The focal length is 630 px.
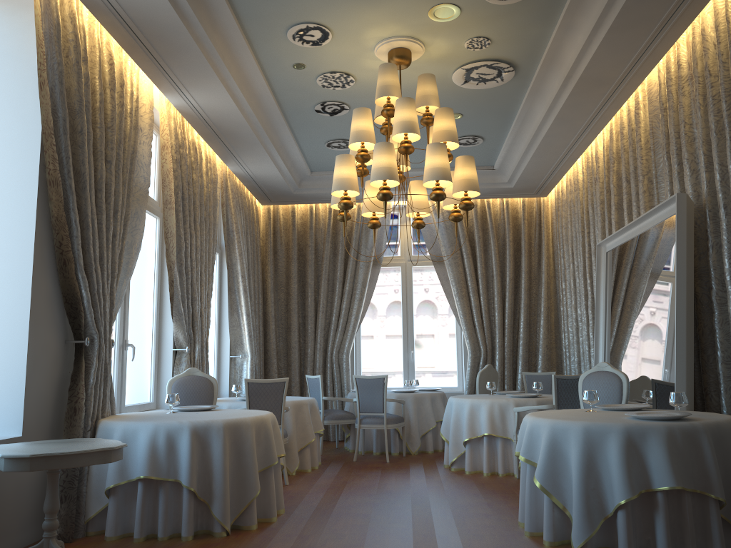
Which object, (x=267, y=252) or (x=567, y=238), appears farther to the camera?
(x=267, y=252)

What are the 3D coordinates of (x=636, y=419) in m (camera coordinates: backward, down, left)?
(-4.28, 0.98, -1.83)

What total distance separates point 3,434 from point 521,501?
379 centimetres

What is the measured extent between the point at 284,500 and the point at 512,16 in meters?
4.88

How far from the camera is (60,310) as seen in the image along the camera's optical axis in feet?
16.2

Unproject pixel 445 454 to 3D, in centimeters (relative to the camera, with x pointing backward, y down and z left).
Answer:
(-768, 220, -97)

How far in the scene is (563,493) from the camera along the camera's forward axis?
4307mm

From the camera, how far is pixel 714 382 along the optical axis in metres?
5.34

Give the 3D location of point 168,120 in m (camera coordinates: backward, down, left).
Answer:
(-7.21, -1.75, 2.24)

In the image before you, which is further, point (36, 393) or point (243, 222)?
point (243, 222)

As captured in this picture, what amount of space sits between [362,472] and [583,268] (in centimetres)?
432

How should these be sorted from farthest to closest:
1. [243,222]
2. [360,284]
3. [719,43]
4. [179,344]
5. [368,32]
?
[360,284], [243,222], [179,344], [368,32], [719,43]

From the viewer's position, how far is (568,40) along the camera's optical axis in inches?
237

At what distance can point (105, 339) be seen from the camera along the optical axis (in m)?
5.17

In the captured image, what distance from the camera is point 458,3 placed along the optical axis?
5.48 m

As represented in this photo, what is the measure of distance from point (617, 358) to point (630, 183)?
2.02 metres

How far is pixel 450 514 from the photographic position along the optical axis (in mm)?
5222

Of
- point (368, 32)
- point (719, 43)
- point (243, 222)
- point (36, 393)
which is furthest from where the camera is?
point (243, 222)

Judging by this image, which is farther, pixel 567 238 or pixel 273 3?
pixel 567 238

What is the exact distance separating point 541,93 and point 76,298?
17.4 ft

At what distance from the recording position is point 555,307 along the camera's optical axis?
10790 millimetres

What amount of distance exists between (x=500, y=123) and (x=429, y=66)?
75.6 inches

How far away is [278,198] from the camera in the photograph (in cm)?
1074
